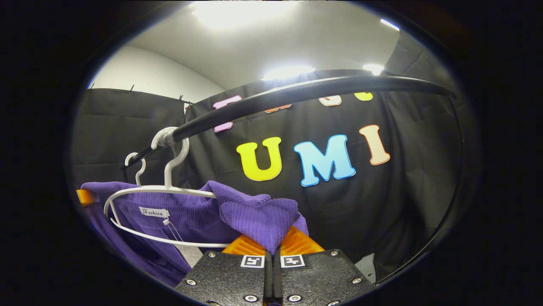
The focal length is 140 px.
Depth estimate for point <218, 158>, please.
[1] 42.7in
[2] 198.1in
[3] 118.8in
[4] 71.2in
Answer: 1
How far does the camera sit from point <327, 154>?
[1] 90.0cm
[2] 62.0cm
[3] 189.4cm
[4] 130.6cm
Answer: 1
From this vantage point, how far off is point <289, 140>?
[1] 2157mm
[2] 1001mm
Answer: 2
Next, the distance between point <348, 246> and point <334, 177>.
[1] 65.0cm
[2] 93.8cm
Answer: 1
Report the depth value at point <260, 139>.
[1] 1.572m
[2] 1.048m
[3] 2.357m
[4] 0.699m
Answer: 2
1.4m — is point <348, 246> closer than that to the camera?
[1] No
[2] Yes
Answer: 2
